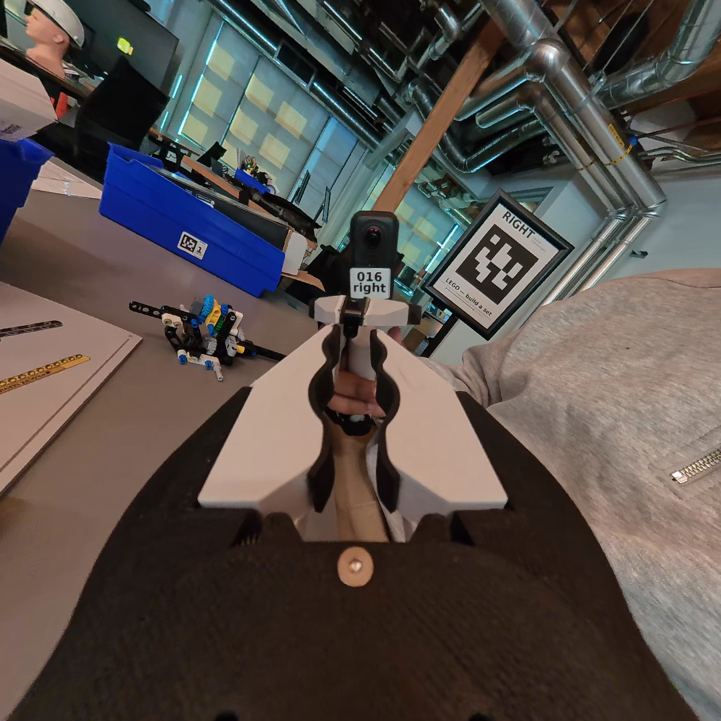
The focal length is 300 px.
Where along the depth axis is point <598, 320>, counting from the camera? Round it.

33 cm

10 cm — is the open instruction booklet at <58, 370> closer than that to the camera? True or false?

False

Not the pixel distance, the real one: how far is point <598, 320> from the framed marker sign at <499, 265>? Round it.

54 cm

